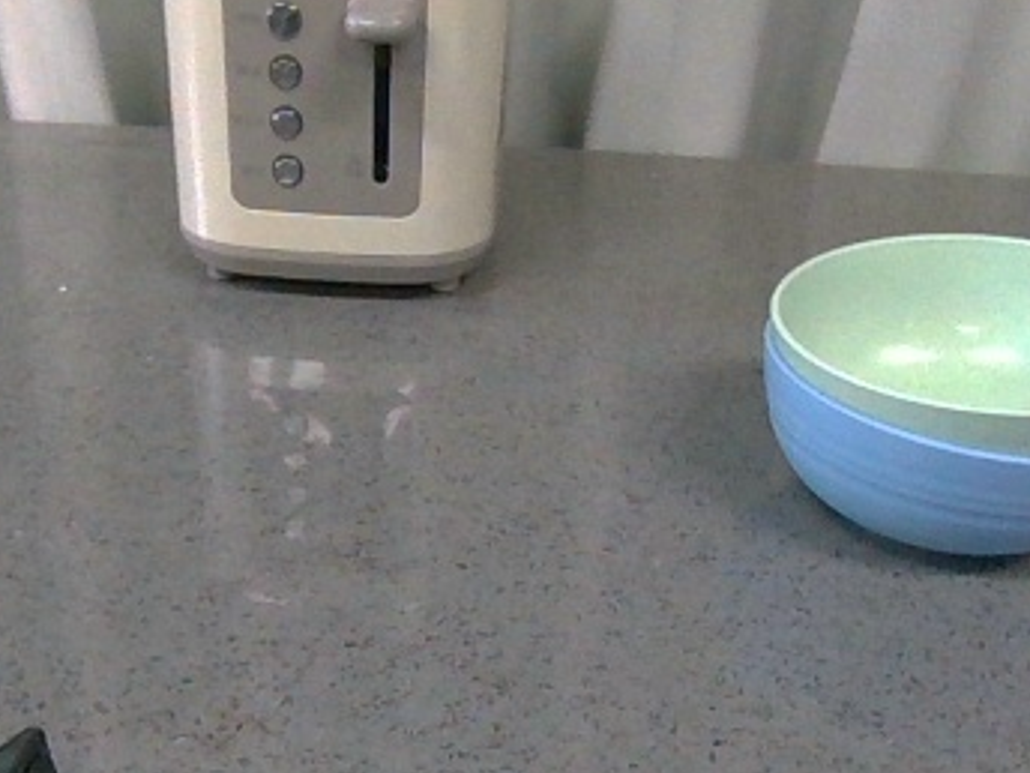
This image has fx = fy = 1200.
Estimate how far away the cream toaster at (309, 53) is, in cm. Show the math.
Actual span ≈ 14.2 cm
Opposite edges: (167, 47), (505, 62)
Apparent span = √((505 - 167)² + (62 - 47)²) = 338 px
Depth = focal length · actual span / apparent span = 1200 · 14.2 / 338 = 50.4 cm
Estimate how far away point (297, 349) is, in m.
0.512
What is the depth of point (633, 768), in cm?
30.5
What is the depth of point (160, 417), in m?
0.455
